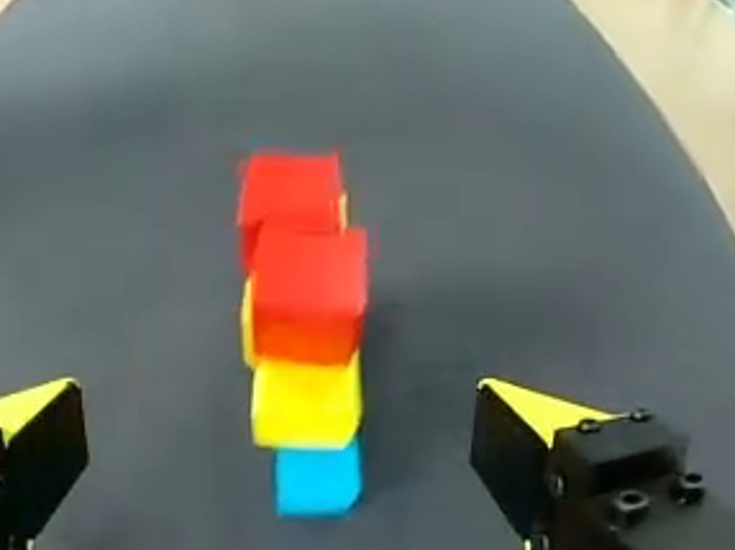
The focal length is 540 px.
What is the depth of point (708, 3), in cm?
294.1
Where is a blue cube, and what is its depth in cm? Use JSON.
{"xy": [318, 479], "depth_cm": 18.3}
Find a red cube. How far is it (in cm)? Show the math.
Position in the image: (308, 275)
Edge pixels: (305, 361), (312, 233)
Span in pixels = √((312 - 305)² + (361 - 233)²) = 128 px
Physical span ≈ 3.7 cm
Distance = focal length · physical span / span in pixels = 540 · 3.7 / 128 = 15.6 cm
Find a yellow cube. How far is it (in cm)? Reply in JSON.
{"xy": [308, 408], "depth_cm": 14.9}
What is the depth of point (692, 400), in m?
0.229
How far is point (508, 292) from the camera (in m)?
0.284
